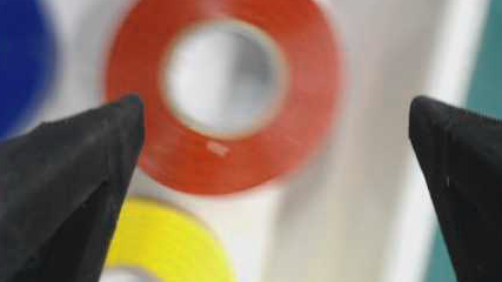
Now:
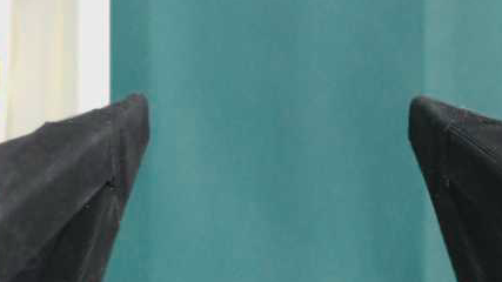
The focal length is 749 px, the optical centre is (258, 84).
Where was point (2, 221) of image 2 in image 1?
on the gripper
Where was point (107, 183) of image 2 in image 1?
on the gripper
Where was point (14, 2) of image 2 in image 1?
[276, 255]
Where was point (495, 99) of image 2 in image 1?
out of view
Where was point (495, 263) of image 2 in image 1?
on the gripper
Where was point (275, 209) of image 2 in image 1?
out of view
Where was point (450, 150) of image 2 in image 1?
on the gripper
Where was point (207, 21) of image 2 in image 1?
out of view
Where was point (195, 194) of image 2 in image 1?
out of view
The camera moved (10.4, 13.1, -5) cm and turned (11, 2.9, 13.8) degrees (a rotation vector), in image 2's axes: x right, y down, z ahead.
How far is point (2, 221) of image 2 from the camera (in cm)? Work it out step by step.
Match in image 1: it moves with the camera, so can't triangulate
Depth by eye ≈ 10.0 cm
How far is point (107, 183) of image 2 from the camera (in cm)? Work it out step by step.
Match in image 1: it moves with the camera, so can't triangulate
Depth by eye ≈ 14.4 cm
